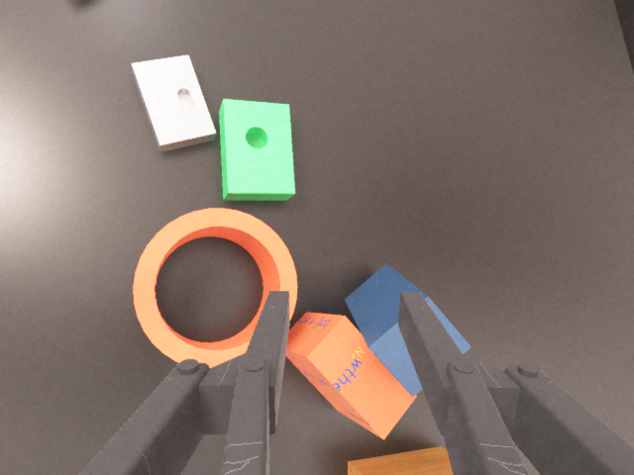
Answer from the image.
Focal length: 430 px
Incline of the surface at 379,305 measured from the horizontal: 90 deg
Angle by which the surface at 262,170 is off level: 0 deg
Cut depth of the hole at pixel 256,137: 0.015 m
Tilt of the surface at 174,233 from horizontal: 1 deg
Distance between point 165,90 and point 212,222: 0.108 m
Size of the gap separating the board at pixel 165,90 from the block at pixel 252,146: 0.005 m
